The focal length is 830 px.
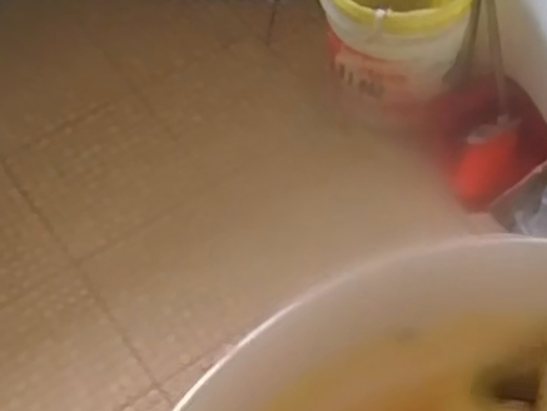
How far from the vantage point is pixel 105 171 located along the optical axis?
1740mm

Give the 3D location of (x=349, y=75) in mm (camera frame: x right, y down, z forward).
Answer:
(157, -259, 1698)

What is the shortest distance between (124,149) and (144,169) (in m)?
0.066

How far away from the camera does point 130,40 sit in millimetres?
1992

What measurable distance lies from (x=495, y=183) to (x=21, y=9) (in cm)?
113.7

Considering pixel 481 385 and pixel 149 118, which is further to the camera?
pixel 149 118

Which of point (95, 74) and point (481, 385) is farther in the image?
point (95, 74)

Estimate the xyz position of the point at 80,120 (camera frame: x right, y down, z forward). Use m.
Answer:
(-0.394, -0.171, 1.845)

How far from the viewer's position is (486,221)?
145.2 centimetres

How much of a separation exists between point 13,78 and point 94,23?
0.234 metres

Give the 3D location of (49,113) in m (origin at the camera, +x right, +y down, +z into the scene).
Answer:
(-0.457, -0.186, 1.852)

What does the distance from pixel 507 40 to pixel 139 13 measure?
0.866 meters

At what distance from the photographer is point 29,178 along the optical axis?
173.6cm

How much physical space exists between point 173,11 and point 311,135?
0.496 metres

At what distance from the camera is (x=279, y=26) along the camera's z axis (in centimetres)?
197.7

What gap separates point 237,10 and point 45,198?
656 mm

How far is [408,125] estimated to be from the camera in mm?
1699

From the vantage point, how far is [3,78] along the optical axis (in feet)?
6.191

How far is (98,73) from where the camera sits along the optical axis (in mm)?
1935

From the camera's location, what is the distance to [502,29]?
1604 mm
